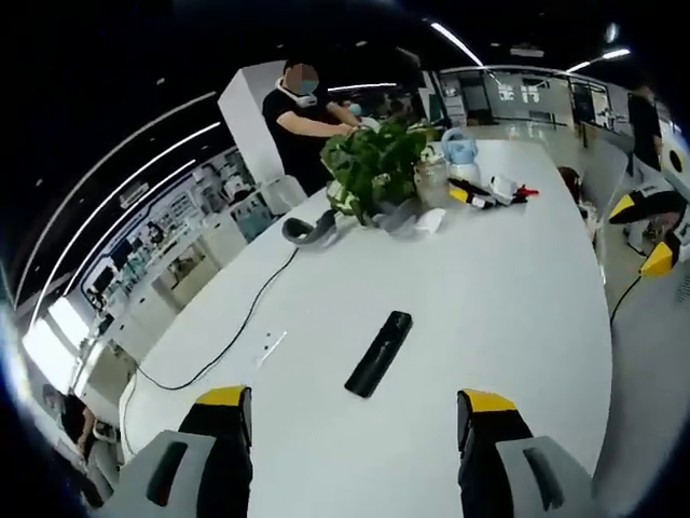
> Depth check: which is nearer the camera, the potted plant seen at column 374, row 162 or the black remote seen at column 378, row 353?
The black remote
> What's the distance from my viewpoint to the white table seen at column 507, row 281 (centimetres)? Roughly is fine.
~34cm
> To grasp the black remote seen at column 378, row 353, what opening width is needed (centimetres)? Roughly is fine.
~4cm
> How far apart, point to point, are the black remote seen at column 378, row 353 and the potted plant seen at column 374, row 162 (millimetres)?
~445mm
